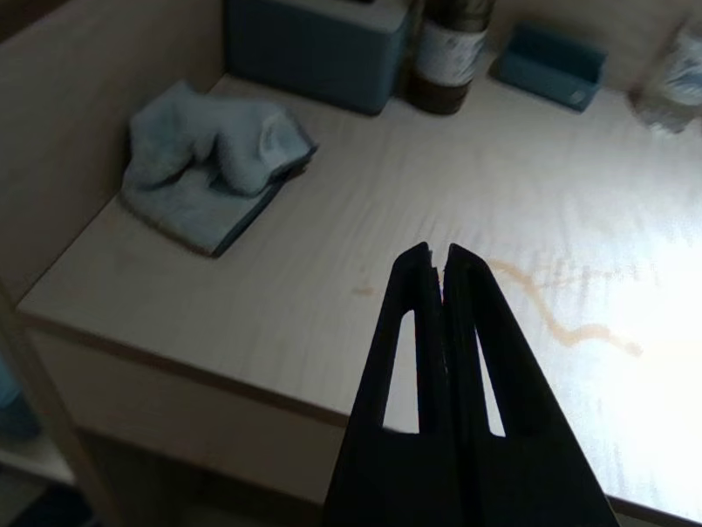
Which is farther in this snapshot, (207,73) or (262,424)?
(207,73)

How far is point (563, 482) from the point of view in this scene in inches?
2.86

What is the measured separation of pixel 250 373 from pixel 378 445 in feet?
0.96

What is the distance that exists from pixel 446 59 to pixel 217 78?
0.22 m

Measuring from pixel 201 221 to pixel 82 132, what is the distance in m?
0.10

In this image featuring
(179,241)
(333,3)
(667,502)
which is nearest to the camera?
(667,502)

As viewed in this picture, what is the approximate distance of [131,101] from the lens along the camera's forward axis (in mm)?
425

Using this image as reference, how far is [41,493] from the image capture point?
924 mm

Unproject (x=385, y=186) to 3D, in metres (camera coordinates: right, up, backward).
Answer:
(0.031, 0.067, -0.497)

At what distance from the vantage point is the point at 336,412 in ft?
1.16

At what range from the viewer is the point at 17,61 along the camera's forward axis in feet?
1.01

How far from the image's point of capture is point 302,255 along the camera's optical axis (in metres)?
0.43

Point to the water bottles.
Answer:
(694, 71)

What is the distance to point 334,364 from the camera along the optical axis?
0.37 m

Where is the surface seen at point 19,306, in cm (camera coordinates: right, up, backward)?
(-20.9, -2.8, -36.9)

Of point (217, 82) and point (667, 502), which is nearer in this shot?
point (667, 502)

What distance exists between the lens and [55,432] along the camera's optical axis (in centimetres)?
49.9

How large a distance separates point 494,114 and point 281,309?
344 millimetres
